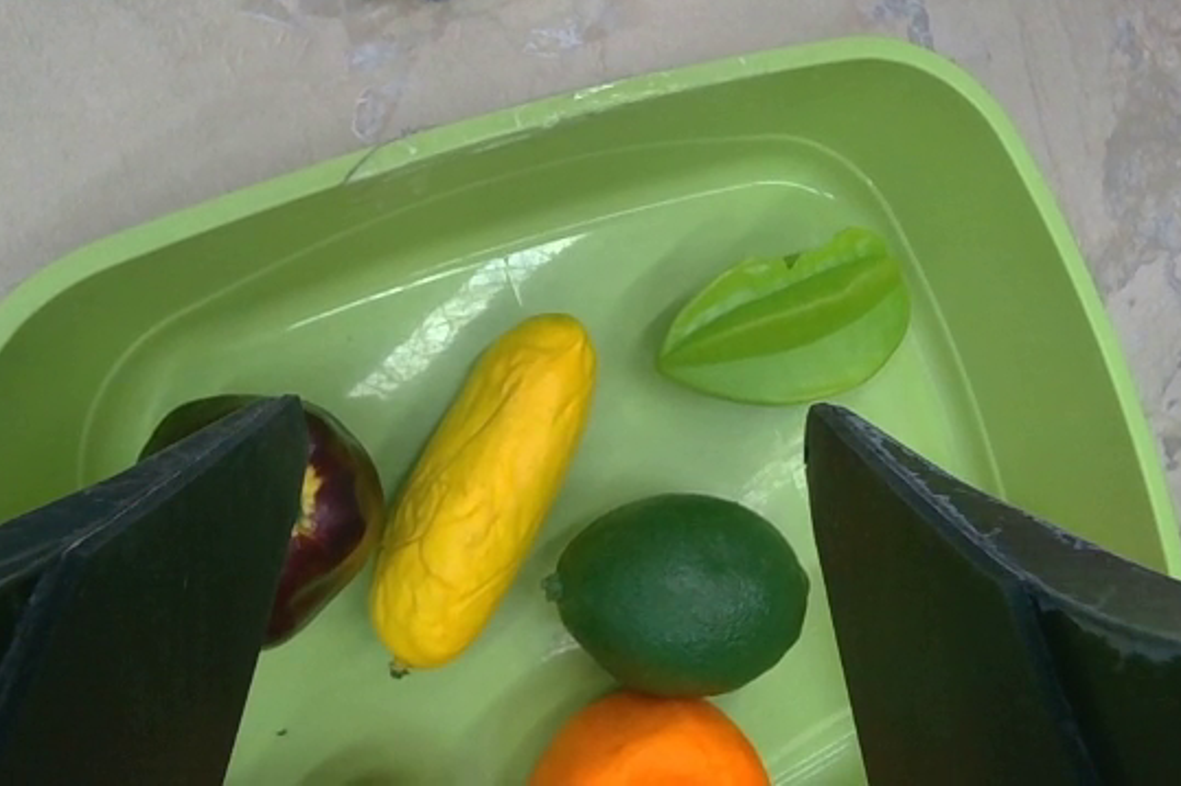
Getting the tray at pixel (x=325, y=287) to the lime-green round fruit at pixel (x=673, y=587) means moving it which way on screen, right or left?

Right.

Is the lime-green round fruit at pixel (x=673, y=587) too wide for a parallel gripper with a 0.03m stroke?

Yes.

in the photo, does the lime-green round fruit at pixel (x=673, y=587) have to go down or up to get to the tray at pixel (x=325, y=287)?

Up.

